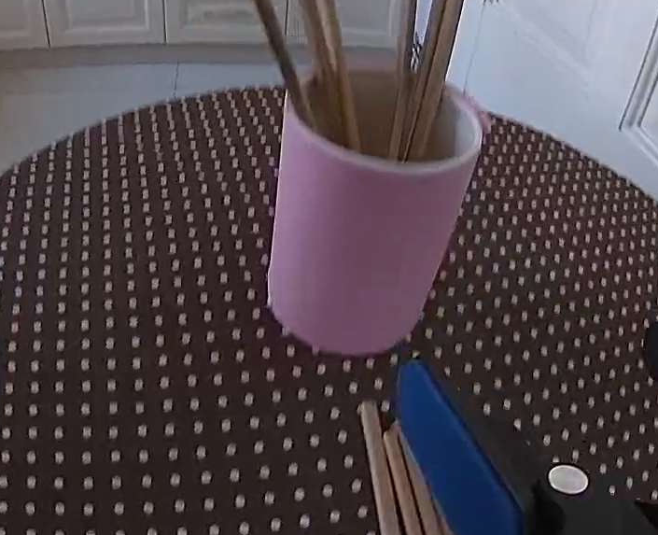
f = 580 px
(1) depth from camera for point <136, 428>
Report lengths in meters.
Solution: Approx. 0.23 m.
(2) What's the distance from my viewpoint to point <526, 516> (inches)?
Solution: Approx. 3 in.
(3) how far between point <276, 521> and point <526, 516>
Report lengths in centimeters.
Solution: Approx. 16 cm.
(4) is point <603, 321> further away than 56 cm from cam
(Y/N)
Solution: N.
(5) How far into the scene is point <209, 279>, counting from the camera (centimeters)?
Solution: Approx. 29 cm.
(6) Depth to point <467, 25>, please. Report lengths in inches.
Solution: Approx. 32 in.
